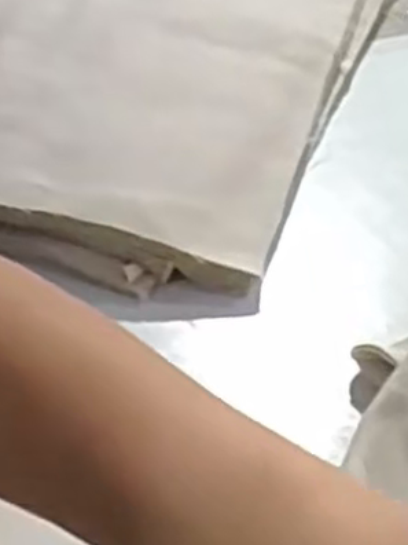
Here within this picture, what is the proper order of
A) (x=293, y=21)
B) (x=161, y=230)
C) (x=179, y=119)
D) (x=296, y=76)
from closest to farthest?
(x=161, y=230) < (x=179, y=119) < (x=296, y=76) < (x=293, y=21)

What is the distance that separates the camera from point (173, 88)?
593 millimetres

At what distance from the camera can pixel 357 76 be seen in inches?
26.44

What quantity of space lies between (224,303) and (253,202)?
2.32 inches

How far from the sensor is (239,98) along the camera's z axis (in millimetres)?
598

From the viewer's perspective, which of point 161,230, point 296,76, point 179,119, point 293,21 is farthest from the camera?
point 293,21

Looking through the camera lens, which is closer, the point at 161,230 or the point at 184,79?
the point at 161,230

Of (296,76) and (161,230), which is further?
(296,76)

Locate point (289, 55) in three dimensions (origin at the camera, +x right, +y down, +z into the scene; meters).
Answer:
(0.056, -0.142, 0.654)

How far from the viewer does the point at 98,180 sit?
1.774ft

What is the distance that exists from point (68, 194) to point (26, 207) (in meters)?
0.023

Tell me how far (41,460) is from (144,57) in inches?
15.09

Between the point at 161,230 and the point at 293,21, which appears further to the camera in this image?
the point at 293,21

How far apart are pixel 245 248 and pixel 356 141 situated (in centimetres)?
14.2

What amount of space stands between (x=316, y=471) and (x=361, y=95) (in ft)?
1.479

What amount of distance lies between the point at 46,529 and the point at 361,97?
37.4 centimetres

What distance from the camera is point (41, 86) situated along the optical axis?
60.3 centimetres

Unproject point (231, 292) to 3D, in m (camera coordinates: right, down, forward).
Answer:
(0.014, 0.010, 0.511)

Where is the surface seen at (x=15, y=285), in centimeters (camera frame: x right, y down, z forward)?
(-6.5, 0.4, 33.3)

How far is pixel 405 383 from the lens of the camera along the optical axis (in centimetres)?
41.0

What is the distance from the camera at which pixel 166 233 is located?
509 millimetres

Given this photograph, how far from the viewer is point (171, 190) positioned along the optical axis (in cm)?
52.6

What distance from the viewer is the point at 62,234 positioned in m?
0.520
